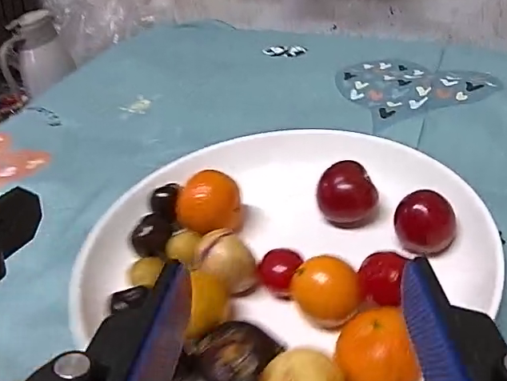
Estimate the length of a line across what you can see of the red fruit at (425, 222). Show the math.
Real span ≈ 3.8 cm
Endpoints: (394, 222), (456, 222)
Span in the image = 456 - 394 = 62 px
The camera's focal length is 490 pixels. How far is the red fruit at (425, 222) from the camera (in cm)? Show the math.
Distance from the camera = focal length * real span / span in the image = 490 * 3.8 / 62 = 30.0 cm
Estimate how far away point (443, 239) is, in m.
0.287
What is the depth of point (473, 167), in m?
0.366
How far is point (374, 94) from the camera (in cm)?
47.1
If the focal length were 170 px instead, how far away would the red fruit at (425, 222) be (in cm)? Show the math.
Distance from the camera = focal length * real span / span in the image = 170 * 3.8 / 62 = 10.4 cm
